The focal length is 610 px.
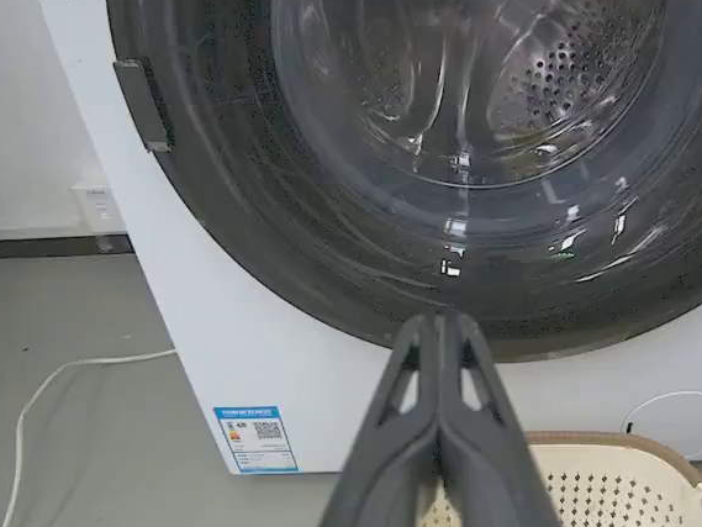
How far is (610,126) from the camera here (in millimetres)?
456

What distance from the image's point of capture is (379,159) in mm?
499

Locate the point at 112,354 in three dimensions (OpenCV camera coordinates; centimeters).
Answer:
(-37.0, 14.5, 100.2)

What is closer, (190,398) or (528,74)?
(528,74)

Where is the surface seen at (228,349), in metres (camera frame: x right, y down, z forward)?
(-0.117, 0.084, 0.597)

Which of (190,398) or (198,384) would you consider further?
(190,398)

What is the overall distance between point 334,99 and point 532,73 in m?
0.152

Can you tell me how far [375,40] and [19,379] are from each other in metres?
0.822

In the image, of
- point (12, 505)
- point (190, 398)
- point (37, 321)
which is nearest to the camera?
point (12, 505)

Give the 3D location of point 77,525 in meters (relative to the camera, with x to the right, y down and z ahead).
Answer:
(-0.318, 0.306, 0.737)

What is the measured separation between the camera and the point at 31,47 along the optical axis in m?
1.059

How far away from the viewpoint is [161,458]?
798mm

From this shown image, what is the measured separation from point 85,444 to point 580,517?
25.24 inches

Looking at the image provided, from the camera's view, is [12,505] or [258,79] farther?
[12,505]

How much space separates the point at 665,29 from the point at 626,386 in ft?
1.082

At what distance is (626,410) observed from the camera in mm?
572

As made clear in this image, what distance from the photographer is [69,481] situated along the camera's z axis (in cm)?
79.5

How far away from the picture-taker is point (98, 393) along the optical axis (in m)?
0.932

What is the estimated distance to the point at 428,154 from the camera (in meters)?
0.499

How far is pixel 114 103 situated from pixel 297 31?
14.3 cm

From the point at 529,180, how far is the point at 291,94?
0.202 meters

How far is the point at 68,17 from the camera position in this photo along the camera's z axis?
443 mm

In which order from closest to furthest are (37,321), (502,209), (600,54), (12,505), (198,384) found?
1. (600,54)
2. (502,209)
3. (198,384)
4. (12,505)
5. (37,321)
